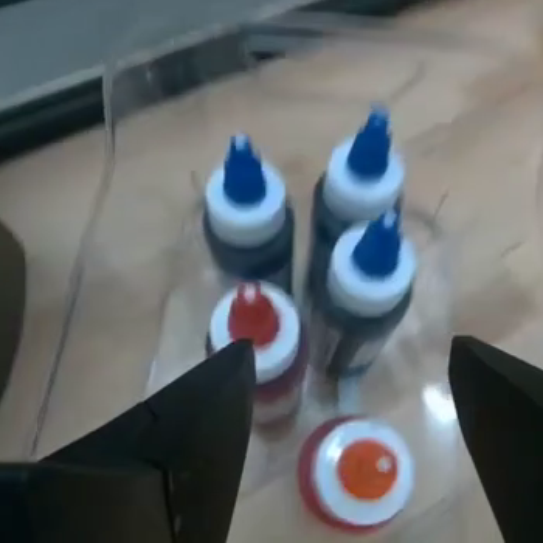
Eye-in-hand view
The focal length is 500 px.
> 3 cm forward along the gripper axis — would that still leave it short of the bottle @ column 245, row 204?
Yes.
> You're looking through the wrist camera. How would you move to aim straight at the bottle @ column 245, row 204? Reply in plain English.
Getting the TCP in line with the bottle @ column 245, row 204 takes 3 cm to the left and 2 cm up.
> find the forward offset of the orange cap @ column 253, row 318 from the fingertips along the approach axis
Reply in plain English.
Along the gripper's pointing direction, the orange cap @ column 253, row 318 lies ahead of the fingertips by 4 cm.
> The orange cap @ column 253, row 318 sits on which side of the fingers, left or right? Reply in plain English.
The orange cap @ column 253, row 318 lies to the gripper's left.
